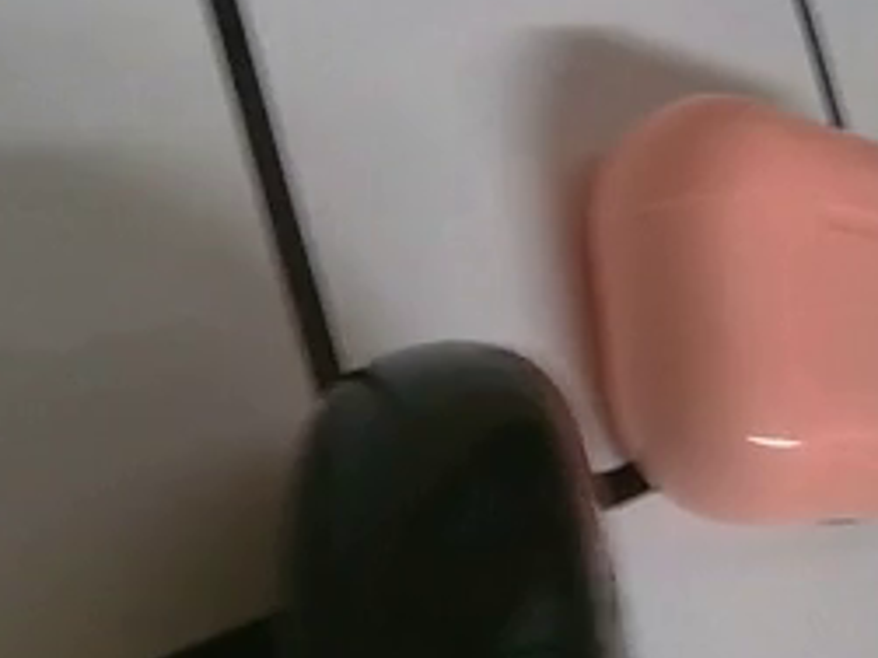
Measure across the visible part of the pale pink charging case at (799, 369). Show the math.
Physical size ≈ 4.2 cm
Endpoints: (775, 110), (813, 514)
Size in pixels = √((813 - 775)² + (514 - 110)²) = 406 px
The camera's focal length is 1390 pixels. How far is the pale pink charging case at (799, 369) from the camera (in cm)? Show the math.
Distance from the camera = focal length · physical size / size in pixels = 1390 · 4.2 / 406 = 14.4 cm
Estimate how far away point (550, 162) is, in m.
0.147
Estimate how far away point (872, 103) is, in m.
0.201
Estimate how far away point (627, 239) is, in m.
0.137
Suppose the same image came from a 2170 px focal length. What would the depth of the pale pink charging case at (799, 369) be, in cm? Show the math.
Distance from the camera = focal length · physical size / size in pixels = 2170 · 4.2 / 406 = 22.4 cm
